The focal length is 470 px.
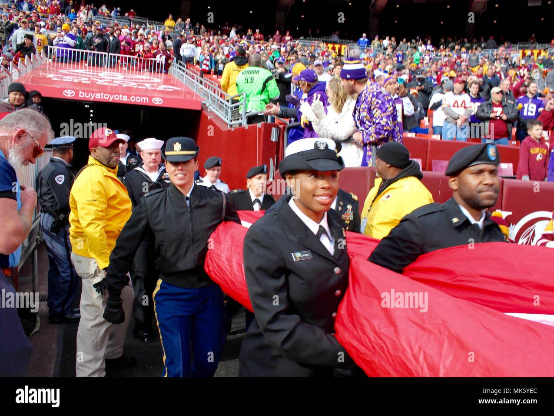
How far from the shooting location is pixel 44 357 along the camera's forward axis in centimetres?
474

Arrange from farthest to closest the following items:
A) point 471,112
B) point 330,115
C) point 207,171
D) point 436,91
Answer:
point 436,91
point 471,112
point 207,171
point 330,115

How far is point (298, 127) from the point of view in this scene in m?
8.06

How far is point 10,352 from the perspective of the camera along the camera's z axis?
2018 mm

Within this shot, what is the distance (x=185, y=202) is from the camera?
3630 mm

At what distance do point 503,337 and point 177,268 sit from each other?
2.38 meters

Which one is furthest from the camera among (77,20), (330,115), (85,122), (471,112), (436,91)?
(77,20)

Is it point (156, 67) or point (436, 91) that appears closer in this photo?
point (436, 91)

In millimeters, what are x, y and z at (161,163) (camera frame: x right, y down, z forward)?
(-1865, -712, 7653)

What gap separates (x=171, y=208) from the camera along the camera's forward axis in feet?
11.8

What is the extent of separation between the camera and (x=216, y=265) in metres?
3.31

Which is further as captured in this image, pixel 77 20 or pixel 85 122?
pixel 77 20

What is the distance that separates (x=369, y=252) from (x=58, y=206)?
425 cm

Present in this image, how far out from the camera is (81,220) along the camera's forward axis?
4.00m

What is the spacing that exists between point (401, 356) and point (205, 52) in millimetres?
20734

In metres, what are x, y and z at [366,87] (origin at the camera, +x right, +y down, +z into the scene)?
(0.90, -1.21, 4.79)

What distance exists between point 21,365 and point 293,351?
1199 millimetres

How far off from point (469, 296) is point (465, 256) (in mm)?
209

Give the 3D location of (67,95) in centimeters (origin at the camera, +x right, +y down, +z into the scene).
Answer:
(-634, -339, 1433)

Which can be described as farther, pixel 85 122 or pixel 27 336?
pixel 85 122

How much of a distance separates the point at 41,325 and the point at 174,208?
10.5 ft

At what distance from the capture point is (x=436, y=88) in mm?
15906

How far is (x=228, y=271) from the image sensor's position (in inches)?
123
